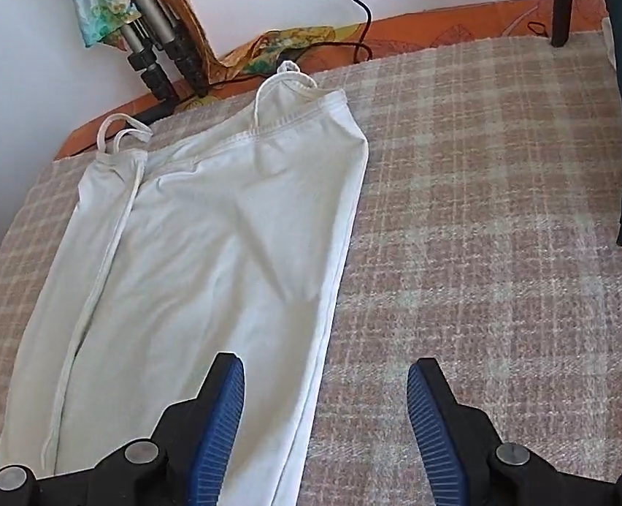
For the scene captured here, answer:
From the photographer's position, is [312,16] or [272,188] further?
[312,16]

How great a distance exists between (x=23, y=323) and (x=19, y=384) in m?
0.084

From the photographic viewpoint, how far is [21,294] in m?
0.400

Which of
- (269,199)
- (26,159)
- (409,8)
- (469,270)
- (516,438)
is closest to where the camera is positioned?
(516,438)

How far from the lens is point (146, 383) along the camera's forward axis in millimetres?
255

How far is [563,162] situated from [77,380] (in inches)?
13.72

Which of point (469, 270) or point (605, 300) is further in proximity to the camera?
point (469, 270)

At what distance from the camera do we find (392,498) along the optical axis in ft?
0.563

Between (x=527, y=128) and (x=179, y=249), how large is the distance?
0.247 meters

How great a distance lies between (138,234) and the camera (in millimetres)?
341

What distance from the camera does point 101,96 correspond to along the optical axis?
54.9cm

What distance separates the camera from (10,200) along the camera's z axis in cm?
84.0

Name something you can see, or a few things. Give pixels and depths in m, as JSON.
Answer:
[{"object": "scarf", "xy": [100, 3], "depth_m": 0.354}]

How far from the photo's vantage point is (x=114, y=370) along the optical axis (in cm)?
27.3

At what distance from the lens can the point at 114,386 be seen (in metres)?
0.265

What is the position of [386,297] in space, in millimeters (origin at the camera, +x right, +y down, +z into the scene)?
(39, 23, 228)

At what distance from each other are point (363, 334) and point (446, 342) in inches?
1.65

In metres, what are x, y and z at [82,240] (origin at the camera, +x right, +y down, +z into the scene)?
(-0.207, -0.011, 0.369)
